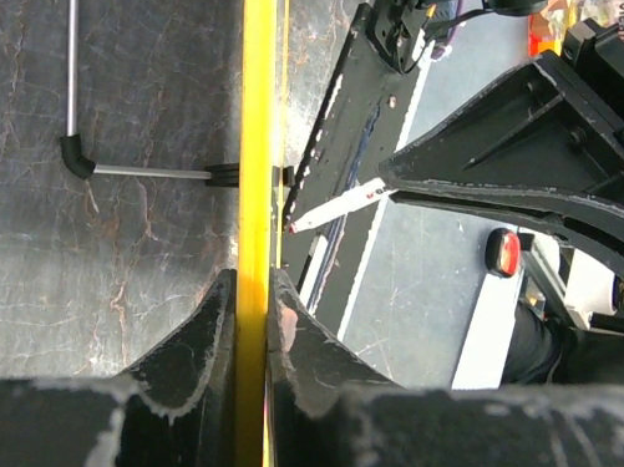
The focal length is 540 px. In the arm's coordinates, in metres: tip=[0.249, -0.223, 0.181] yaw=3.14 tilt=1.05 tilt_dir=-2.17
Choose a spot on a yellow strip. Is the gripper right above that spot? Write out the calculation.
Yellow strip: at (254, 316)
Going straight down, the gripper lands at: (13, 231)
Error right in the picture ≈ -0.026 m (as if seen from straight overhead; perspective puts the point's pixel right of the landing spot)
Error up in the picture ≈ 0.001 m
Picture right, in the arm's axes = (cos(yaw), sin(yaw)) = (cos(3.14), sin(3.14)) = (-1.000, 0.002)
Picture up, in the arm's axes = (-sin(yaw), cos(yaw)) = (-0.002, -1.000)
Move = error right × picture right + error up × picture up = -0.026 × (-1.000, 0.002) + 0.001 × (-0.002, -1.000) = (0.026, -0.001) m
Goal = tip + move = (0.249, -0.223) + (0.026, -0.001) = (0.275, -0.224) m
Length of the move = √(0.026² + (-0.001)²) = 0.026 m
Lined up (within 0.02 m)? 0.026 ≥ 0.02, so no
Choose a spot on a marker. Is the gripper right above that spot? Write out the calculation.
Marker: at (371, 192)
Going straight down, the gripper lands at: (13, 231)
Error right in the picture ≈ 0.115 m
Error up in the picture ≈ 0.019 m
Picture right, in the arm's axes = (cos(yaw), sin(yaw)) = (cos(3.14), sin(3.14)) = (-1.000, 0.002)
Picture up, in the arm's axes = (-sin(yaw), cos(yaw)) = (-0.002, -1.000)
Move = error right × picture right + error up × picture up = 0.115 × (-1.000, 0.002) + 0.019 × (-0.002, -1.000) = (-0.115, -0.019) m
Goal = tip + move = (0.249, -0.223) + (-0.115, -0.019) = (0.134, -0.242) m
Length of the move = √((-0.115)² + (-0.019)²) = 0.117 m
Lined up (within 0.02 m)? 0.117 ≥ 0.02, so no
